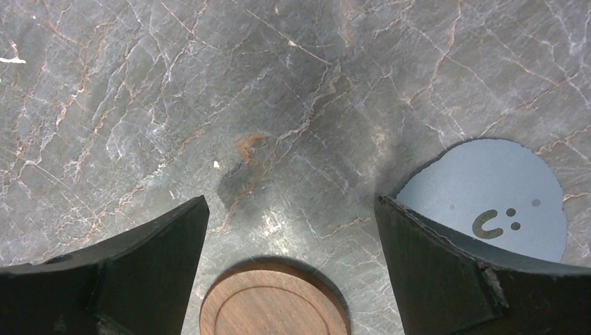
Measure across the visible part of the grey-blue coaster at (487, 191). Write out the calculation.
Real span ~ 6.7 cm
Opposite edges: (432, 164), (565, 219)
Apparent span = sqrt((565 - 432)**2 + (219 - 164)**2) = 144 px
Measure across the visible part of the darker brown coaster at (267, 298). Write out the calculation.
Real span ~ 7.6 cm
Opposite edges: (204, 298), (337, 298)
Apparent span = 337 - 204 = 133 px
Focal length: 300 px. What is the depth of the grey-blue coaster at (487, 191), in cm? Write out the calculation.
Distance = focal length * real span / apparent span = 300 * 6.7 / 144 = 14.0 cm
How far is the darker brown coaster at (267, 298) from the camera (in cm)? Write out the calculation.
Distance = focal length * real span / apparent span = 300 * 7.6 / 133 = 17.1 cm
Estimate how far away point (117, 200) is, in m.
0.176
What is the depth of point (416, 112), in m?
0.141
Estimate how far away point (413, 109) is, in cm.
14.0
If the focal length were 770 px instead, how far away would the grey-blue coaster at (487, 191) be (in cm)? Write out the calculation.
Distance = focal length * real span / apparent span = 770 * 6.7 / 144 = 35.8 cm
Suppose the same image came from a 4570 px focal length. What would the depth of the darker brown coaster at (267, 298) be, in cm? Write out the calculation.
Distance = focal length * real span / apparent span = 4570 * 7.6 / 133 = 261.1 cm
